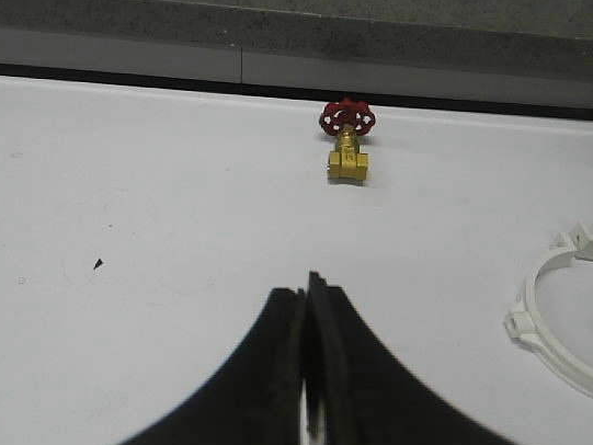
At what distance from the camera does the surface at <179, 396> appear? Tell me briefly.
About 33.9 cm.
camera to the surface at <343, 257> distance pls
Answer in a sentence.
The depth is 42.2 cm.
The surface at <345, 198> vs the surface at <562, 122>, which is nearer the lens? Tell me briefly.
The surface at <345, 198>, I think.
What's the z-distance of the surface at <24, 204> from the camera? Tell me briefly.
43.5 cm, roughly.
